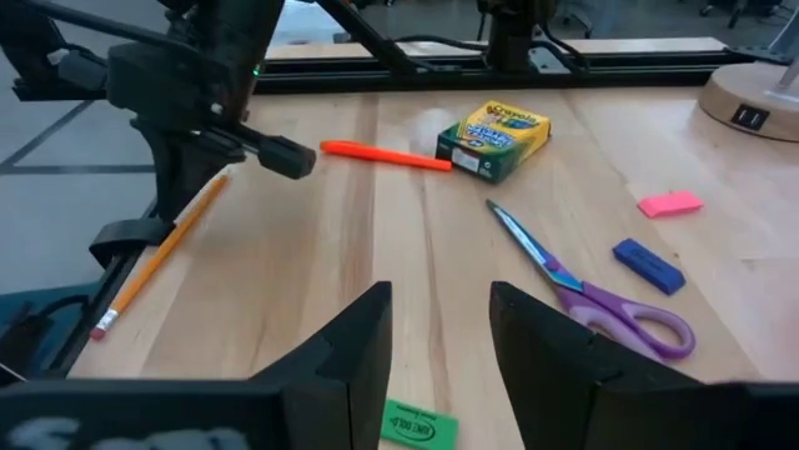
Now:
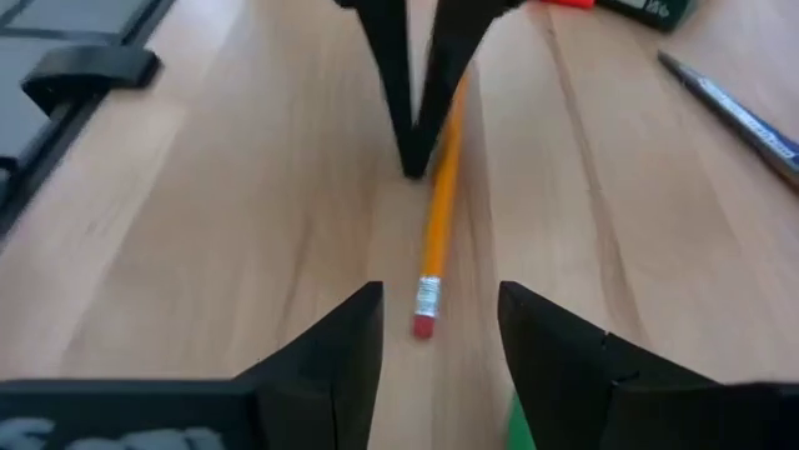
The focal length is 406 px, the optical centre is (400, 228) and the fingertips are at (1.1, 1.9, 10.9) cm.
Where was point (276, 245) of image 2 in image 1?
[246, 333]
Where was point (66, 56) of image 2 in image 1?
[115, 228]
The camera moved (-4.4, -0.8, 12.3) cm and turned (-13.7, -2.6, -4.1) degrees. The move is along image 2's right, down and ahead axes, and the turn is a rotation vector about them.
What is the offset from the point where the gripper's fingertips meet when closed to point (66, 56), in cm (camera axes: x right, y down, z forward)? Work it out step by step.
Match in image 1: (115, 228)
Lens distortion: small
Without the rotation = (115, 228) rotated by (13.7, 2.6, 4.1) degrees = (137, 110)
Parallax in x = 137 − 66 = 71 px
Pixels from centre = 137 − 400 = -263 px
Depth = (focal length × move right − pixels from centre × move ahead) ÷ parallax = (406 × (-4.4) − (-263) × 12.3) ÷ 71 = (-1786.4 − (-3234.9)) ÷ 71 = 1448.5 ÷ 71 = 20.4 cm
Right of the camera ≈ -17.0 cm
Down from the camera ≈ -8.7 cm
From the fingertips = (right, down, depth) − fingertips = (-17.0, -8.7, 20.4) − (1.1, 1.9, 10.9) = (-18.1, -10.6, 9.5) cm
If I closed now, would that point be between the fingertips? no
